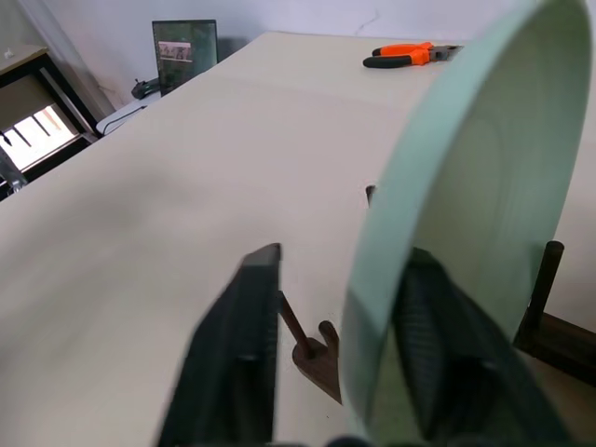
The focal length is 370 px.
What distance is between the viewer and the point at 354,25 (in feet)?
2.194

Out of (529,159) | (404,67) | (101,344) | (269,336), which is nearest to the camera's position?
(269,336)

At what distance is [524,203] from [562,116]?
0.042 meters

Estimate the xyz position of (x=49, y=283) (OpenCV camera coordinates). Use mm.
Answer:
(-281, 68, 419)

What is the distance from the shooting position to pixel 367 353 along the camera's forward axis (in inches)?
2.95

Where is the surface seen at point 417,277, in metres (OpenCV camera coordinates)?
(0.025, 0.010, 0.073)

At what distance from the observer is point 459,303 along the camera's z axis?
0.068 meters

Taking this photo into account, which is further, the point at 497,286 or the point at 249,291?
the point at 497,286

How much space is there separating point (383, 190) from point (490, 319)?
0.031 metres

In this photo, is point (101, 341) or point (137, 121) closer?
point (101, 341)

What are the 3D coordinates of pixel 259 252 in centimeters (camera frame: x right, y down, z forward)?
(-0.9, 0.7, 9.4)

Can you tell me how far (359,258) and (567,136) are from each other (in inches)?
5.75

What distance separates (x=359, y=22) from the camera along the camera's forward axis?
0.658 meters

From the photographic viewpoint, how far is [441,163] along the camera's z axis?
0.067m

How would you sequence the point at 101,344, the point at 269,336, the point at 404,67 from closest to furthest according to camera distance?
the point at 269,336, the point at 101,344, the point at 404,67

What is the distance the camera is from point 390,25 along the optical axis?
61.9cm

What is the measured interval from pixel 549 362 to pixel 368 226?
0.740ft

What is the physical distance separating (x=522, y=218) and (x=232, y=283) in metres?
0.159

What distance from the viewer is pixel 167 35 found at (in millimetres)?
1001

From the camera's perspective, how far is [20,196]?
60.7 cm

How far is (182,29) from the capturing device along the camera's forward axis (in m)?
0.950

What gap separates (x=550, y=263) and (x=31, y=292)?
1.617ft

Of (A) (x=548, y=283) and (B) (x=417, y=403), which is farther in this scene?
(A) (x=548, y=283)
